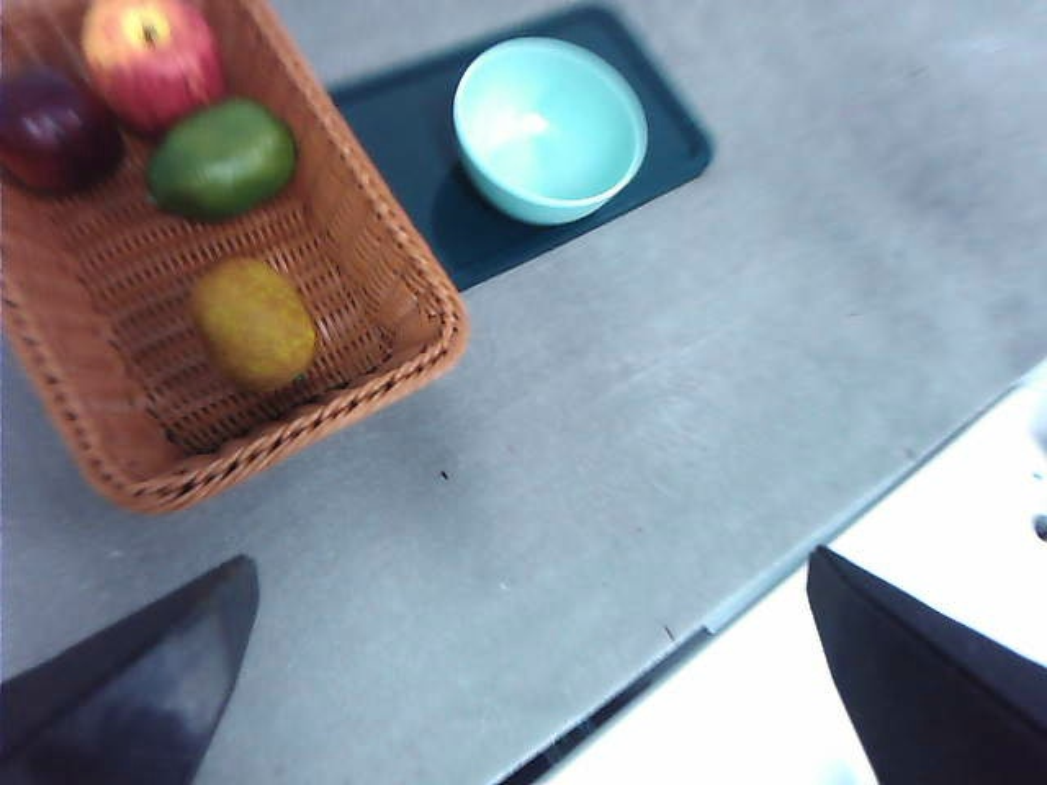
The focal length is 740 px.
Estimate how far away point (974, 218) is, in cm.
61.1
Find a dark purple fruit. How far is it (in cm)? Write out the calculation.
Position in the image: (53, 128)
Edge pixels: (61, 74), (61, 192)
Size in pixels = 192 - 74 = 118 px
Physical size ~ 6.1 cm
Distance from the camera = focal length * physical size / size in pixels = 740 * 6.1 / 118 = 38.3 cm
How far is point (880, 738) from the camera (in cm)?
10.1
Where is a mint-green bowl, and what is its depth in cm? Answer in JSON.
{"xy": [548, 128], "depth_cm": 52.2}
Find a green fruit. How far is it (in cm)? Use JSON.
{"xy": [223, 159], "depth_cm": 40.4}
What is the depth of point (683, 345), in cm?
50.2
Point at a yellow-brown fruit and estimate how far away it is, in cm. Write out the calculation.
Position in the image: (254, 322)
Edge pixels: (220, 262), (288, 385)
Size in pixels = sqrt((288 - 220)**2 + (385 - 262)**2) = 141 px
Physical size ~ 7.2 cm
Distance from the camera = focal length * physical size / size in pixels = 740 * 7.2 / 141 = 37.8 cm
